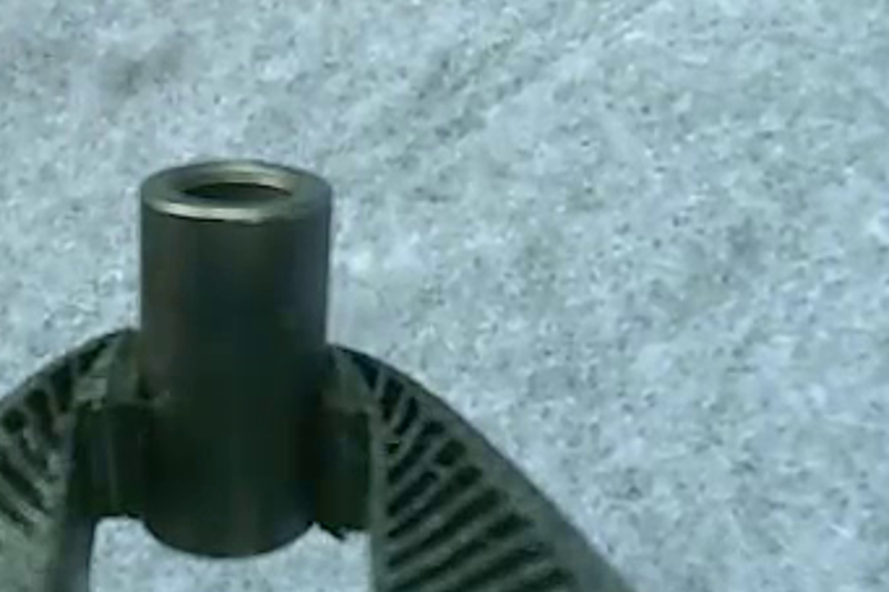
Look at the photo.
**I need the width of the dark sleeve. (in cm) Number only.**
1.9

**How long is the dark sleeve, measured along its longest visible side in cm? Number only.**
4.0

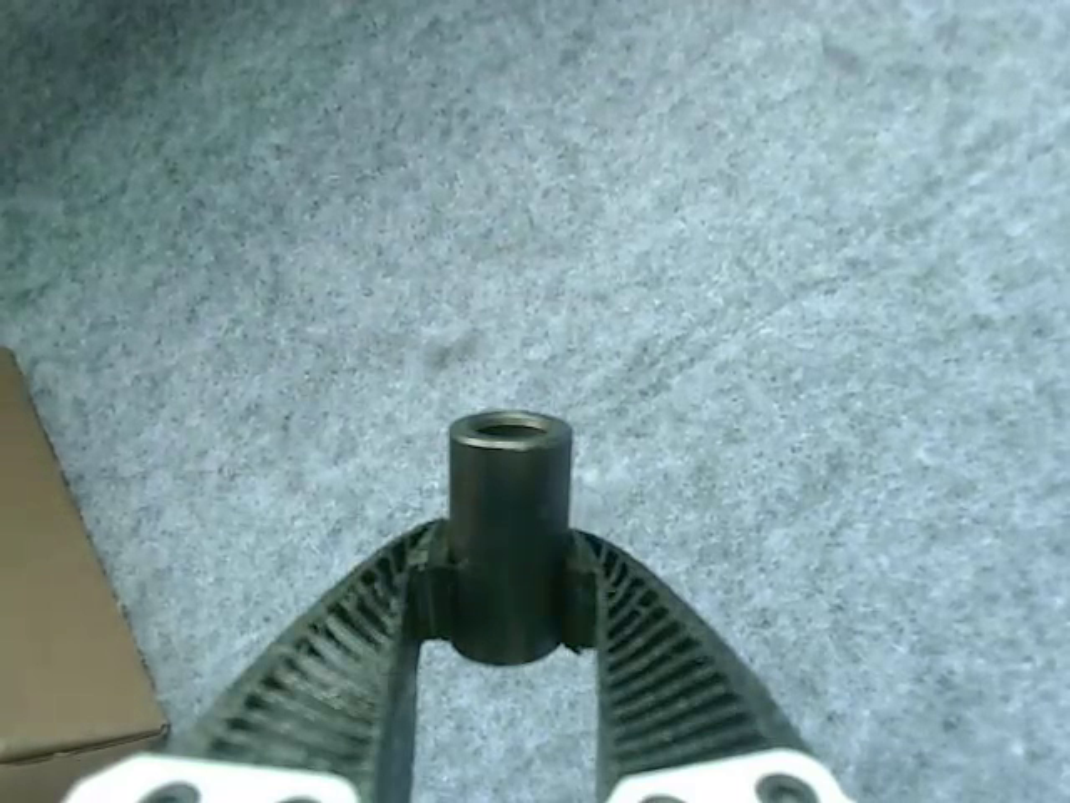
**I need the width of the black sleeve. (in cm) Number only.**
1.9

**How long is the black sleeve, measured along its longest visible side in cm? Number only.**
4.0

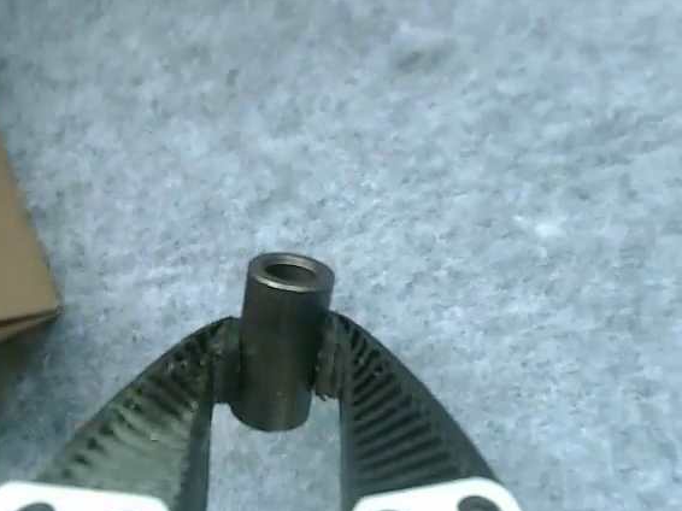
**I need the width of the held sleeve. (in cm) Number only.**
1.7

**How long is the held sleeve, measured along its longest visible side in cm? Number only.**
3.8

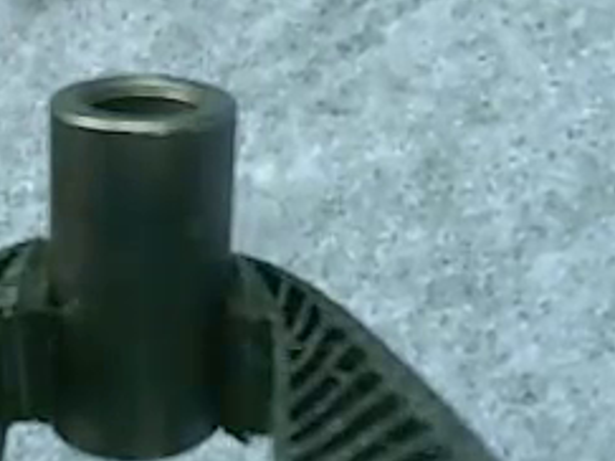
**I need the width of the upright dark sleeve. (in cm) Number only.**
1.8

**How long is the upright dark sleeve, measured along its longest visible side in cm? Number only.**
3.7

